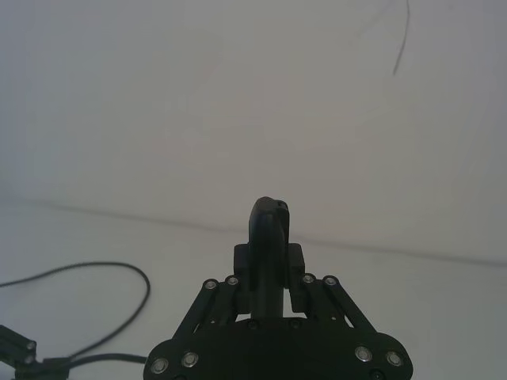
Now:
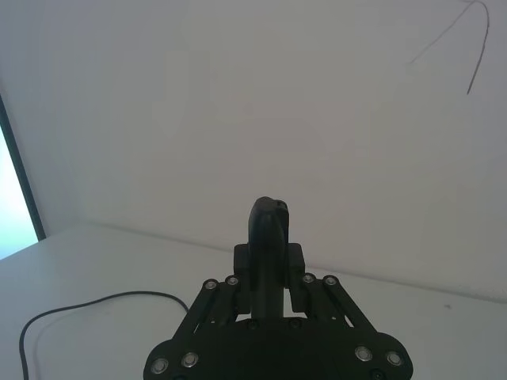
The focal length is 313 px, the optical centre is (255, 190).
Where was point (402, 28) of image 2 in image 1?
out of view
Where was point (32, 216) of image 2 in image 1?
out of view
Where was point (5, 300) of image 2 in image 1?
out of view
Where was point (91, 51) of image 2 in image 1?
out of view
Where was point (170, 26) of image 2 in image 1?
out of view
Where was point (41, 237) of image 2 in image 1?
out of view
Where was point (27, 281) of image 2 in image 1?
out of view
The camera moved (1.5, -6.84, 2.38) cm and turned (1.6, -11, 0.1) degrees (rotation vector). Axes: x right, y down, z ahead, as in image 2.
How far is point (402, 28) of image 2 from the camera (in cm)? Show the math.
Same point in image 1: out of view, so can't triangulate
Depth by eye ~ 41.3 cm
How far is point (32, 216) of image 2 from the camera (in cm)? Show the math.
Same point in image 1: out of view, so can't triangulate
Depth by eye ~ 89.4 cm
